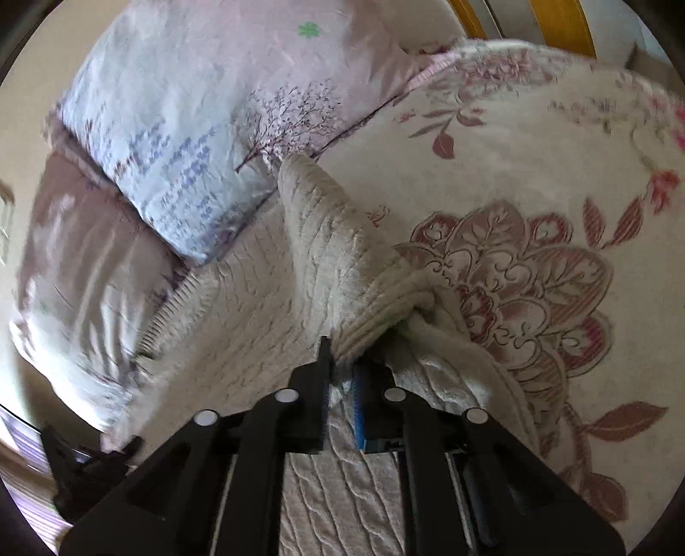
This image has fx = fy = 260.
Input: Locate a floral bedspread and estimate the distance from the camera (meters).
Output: column 535, row 265, 0.095 m
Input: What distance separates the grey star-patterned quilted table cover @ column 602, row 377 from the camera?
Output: No grey star-patterned quilted table cover visible.
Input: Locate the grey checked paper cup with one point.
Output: Not found.
